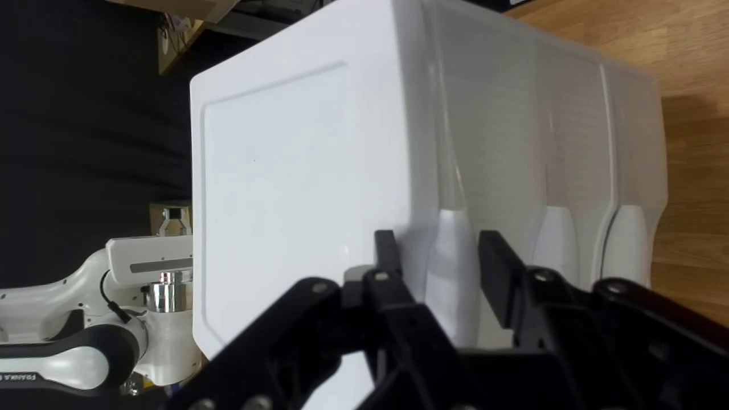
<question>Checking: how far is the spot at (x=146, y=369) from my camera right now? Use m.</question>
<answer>0.709 meters.</answer>
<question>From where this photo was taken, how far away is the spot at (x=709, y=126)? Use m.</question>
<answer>0.317 meters.</answer>
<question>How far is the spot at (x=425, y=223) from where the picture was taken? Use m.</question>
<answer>0.174 meters.</answer>
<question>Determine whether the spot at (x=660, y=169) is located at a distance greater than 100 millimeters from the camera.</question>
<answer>Yes.</answer>
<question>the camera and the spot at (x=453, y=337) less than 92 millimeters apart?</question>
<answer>No.</answer>
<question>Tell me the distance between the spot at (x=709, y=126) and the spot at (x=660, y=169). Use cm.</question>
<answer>5.6 centimeters.</answer>
